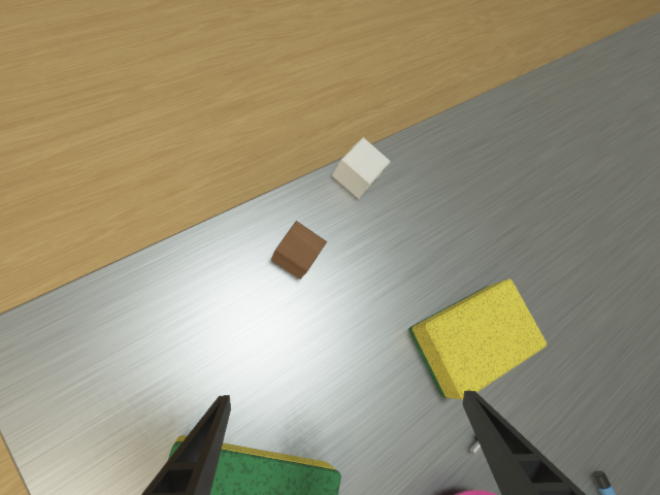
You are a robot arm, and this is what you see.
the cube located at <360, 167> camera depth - 33.0 cm.
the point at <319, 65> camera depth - 120.3 cm.
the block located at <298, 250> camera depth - 29.6 cm.
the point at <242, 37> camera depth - 115.7 cm.
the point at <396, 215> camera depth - 36.4 cm.
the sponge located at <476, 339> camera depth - 31.1 cm.
